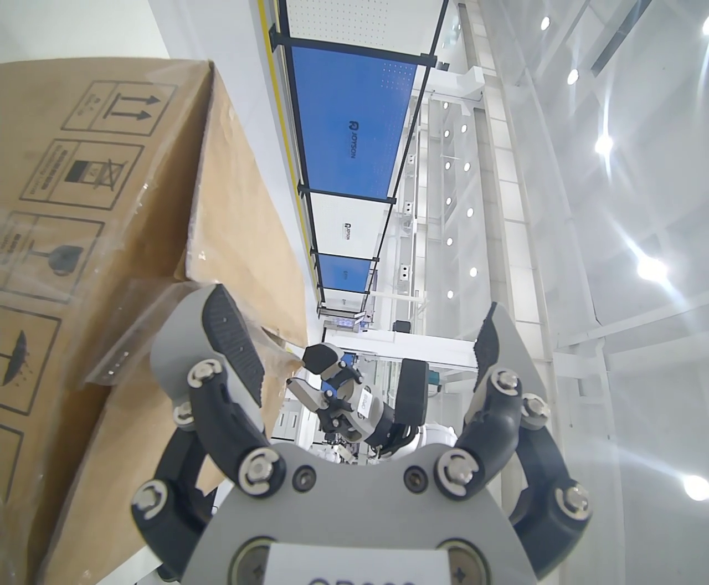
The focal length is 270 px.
Where along the depth axis is pixel (432, 201), counting from the camera? 30 ft
Where along the depth axis is pixel (312, 236), counting from the camera? 13 ft
Where along the depth axis is pixel (312, 231), counting from the camera? 13 ft
Where along the depth axis is pixel (288, 87), counting from the camera? 7 ft
Where along the depth axis is pixel (594, 302), counting from the camera? 17 ft
